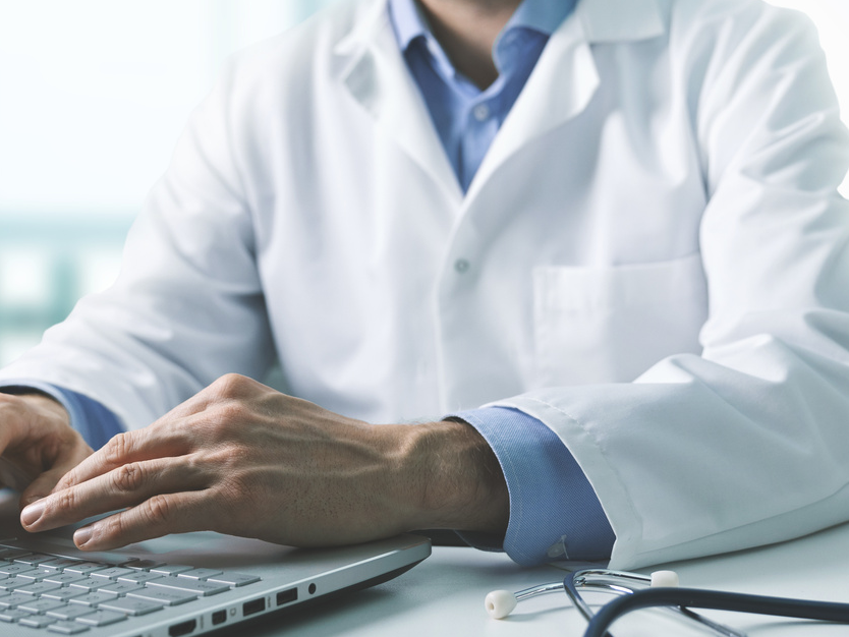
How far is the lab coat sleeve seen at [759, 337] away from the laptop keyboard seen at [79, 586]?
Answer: 47.6 cm
